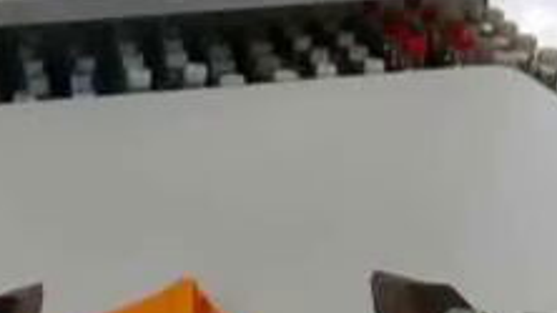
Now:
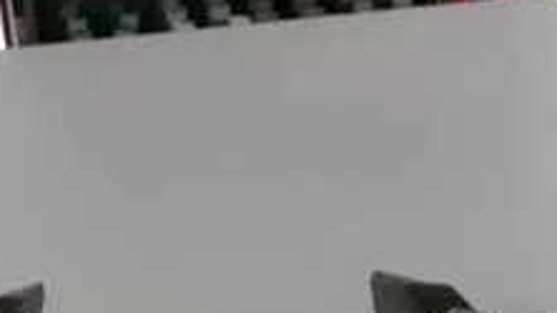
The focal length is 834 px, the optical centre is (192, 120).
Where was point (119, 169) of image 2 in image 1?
[45, 247]
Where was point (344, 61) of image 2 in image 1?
[283, 133]
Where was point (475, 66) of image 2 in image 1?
[411, 143]
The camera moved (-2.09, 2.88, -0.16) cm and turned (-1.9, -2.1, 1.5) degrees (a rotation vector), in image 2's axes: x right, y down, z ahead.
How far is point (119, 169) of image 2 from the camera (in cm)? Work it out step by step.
Match in image 1: (45, 247)
Lens distortion: small
With the camera's turn undone = (45, 247) rotated by (1.9, 2.1, -1.5) degrees = (80, 222)
Disparity in y = 222 - 169 = 53 px
Pixels from centre = 222 - 120 = 102 px
Depth = (focal length * move down - pixels from centre * move ahead) / disparity = (834 * 2.88 - 102 * (-0.16)) / 53 = (2401.92 - (-16.32)) / 53 = 2418.24 / 53 = 45.6 cm
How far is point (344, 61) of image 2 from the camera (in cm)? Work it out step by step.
Match in image 1: (283, 133)
Lens distortion: small
With the camera's turn undone = (283, 133) rotated by (1.9, 2.1, -1.5) degrees = (314, 103)
Disparity in y = 103 - 61 = 42 px
Pixels from centre = 103 - 120 = -17 px
Depth = (focal length * move down - pixels from centre * move ahead) / disparity = (834 * 2.88 - (-17) * (-0.16)) / 42 = (2401.92 - 2.72) / 42 = 2399.2 / 42 = 57.1 cm
